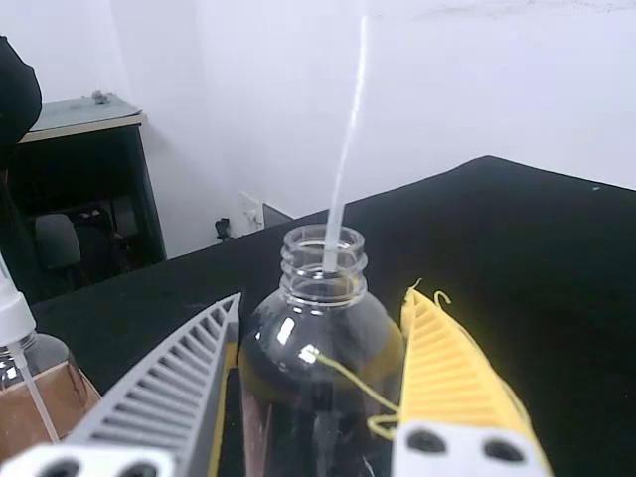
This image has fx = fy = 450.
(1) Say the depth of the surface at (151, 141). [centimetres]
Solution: 169.3 centimetres, roughly.
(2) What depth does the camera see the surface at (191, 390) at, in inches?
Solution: The camera is 3.6 inches from the surface at (191, 390).
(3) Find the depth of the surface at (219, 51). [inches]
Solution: The camera is 58.4 inches from the surface at (219, 51).
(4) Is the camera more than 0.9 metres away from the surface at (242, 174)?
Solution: yes
